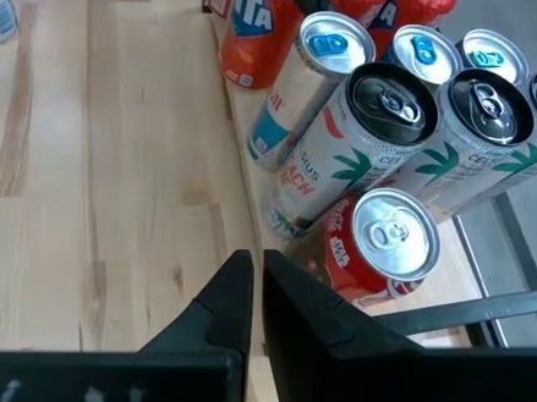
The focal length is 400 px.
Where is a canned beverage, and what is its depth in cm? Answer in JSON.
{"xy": [332, 48], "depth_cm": 24.9}
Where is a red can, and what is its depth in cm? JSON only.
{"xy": [267, 16], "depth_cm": 30.8}
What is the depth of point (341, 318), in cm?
6.7
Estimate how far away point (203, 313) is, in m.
0.069
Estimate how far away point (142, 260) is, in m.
0.352
